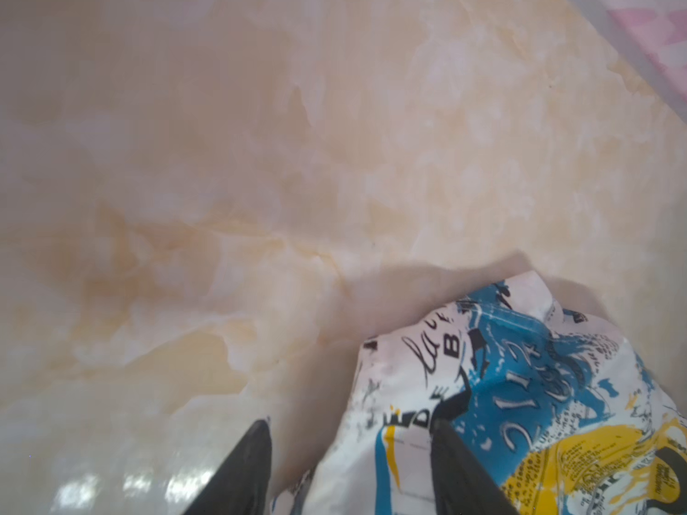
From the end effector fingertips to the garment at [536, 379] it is four inches.
